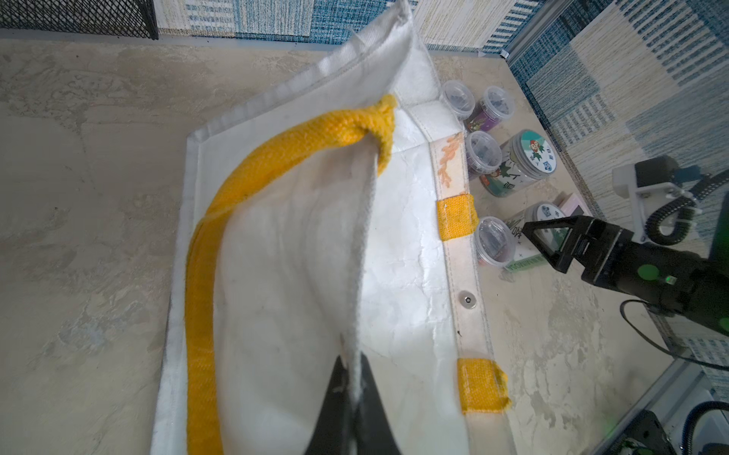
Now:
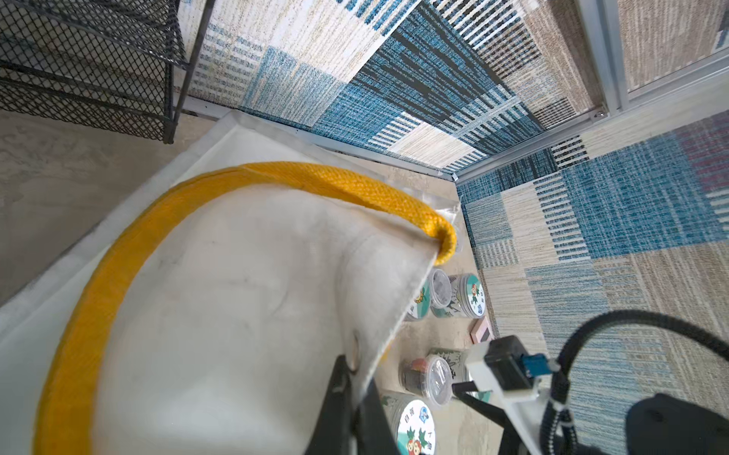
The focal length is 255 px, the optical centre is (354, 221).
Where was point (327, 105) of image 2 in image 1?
[312, 1]
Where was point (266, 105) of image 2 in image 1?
[257, 23]
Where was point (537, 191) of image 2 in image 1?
[623, 11]
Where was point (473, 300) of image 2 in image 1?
[534, 157]
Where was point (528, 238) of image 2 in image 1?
[623, 80]
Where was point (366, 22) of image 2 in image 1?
out of view
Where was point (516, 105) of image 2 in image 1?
out of view
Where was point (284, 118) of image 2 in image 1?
[279, 34]
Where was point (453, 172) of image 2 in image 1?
[501, 48]
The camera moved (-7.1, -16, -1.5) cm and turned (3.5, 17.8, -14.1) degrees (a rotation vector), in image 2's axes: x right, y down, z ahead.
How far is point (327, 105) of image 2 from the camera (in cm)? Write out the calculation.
In image 1: (312, 1)
Lens distortion: small, but non-square pixels can throw off triangulation
Depth ≈ 42.8 cm
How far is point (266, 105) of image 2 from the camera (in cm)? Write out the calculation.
In image 1: (257, 23)
Lens distortion: small, but non-square pixels can throw off triangulation
Depth ≈ 39.7 cm
